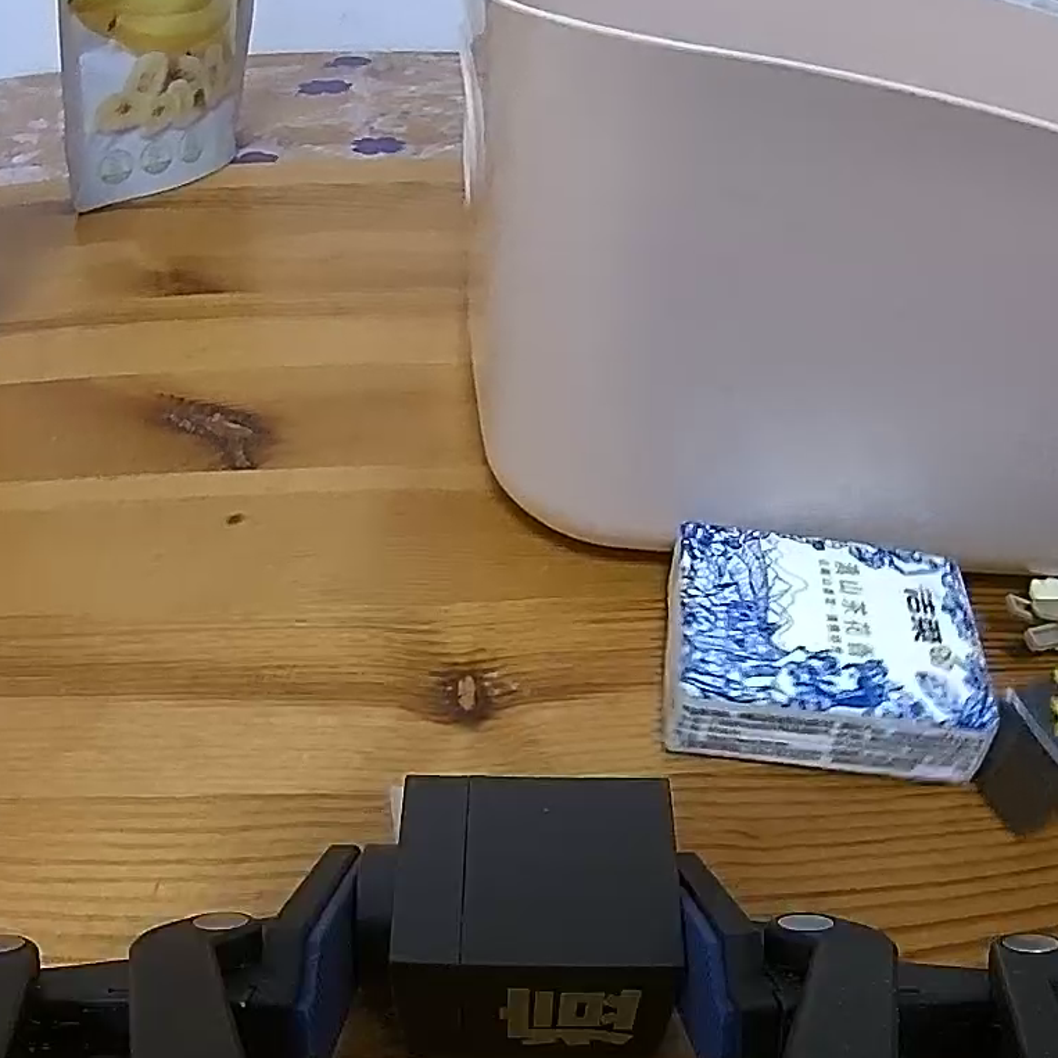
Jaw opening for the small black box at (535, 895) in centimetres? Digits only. 3.6
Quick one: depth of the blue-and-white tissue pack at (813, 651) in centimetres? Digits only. 19.0
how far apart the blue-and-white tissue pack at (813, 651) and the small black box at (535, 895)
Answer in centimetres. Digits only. 8.6
